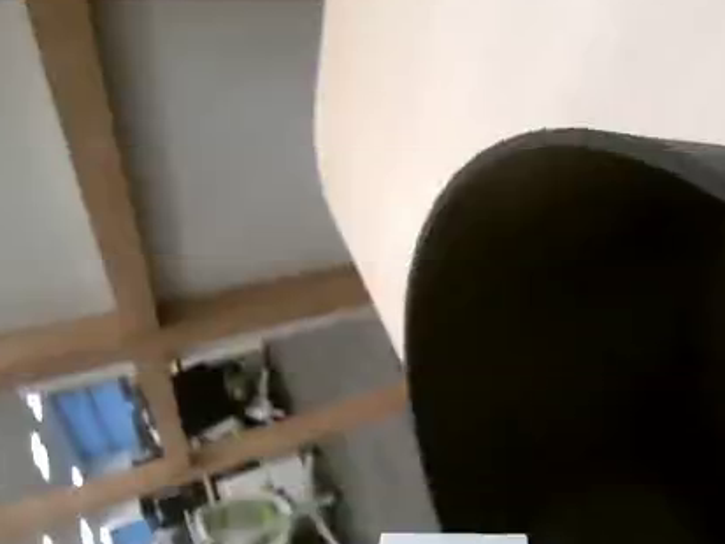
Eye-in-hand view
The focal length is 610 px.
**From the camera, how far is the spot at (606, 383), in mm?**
185

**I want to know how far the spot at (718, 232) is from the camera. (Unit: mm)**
169

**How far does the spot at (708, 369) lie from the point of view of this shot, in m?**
0.18

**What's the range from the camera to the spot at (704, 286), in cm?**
18

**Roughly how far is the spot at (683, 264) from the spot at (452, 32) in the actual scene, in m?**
0.16

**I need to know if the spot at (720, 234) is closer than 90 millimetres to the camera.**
Nope

